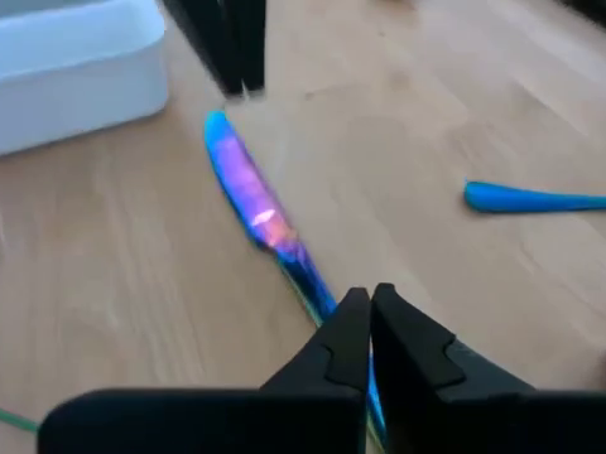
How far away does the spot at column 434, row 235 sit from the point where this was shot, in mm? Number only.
191
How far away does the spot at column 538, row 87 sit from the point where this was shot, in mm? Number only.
261
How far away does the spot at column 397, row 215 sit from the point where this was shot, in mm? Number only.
199
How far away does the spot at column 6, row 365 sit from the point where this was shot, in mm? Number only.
159
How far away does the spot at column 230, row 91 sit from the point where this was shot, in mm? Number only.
129
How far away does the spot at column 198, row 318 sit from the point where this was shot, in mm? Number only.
169
